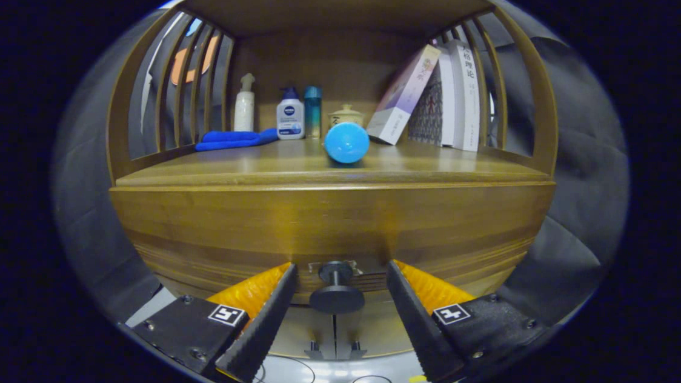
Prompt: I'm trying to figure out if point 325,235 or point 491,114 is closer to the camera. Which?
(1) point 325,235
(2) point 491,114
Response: 1

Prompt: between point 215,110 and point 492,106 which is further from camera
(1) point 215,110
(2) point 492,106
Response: 1

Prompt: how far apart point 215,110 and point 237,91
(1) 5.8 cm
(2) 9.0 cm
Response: 2

